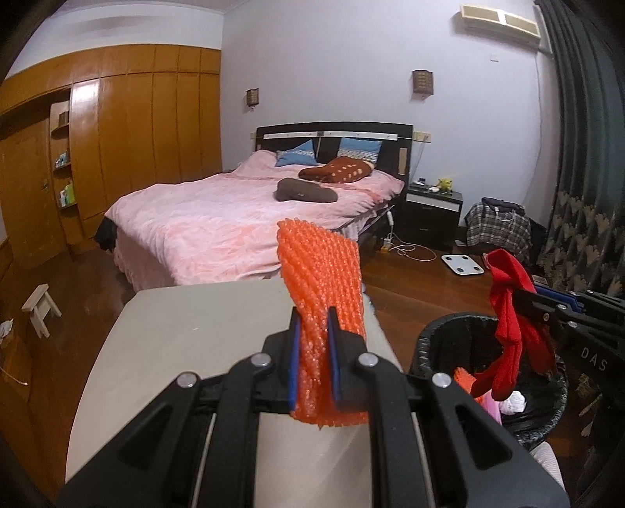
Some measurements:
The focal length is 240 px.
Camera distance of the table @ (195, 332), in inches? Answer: The range from the camera to the table @ (195, 332) is 16.1 inches.
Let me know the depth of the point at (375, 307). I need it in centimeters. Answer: Measured from the camera, the point at (375, 307) is 126.3 centimeters away.
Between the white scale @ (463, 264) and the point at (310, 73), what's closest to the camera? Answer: When the white scale @ (463, 264) and the point at (310, 73) are compared by distance to the camera, the closer is the white scale @ (463, 264).
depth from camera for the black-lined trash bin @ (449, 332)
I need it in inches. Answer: From the viewpoint of this photo, the black-lined trash bin @ (449, 332) is 16.4 inches away.
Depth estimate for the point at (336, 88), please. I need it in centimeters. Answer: The distance between the lens and the point at (336, 88) is 212.0 centimeters.
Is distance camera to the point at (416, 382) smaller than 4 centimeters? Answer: no
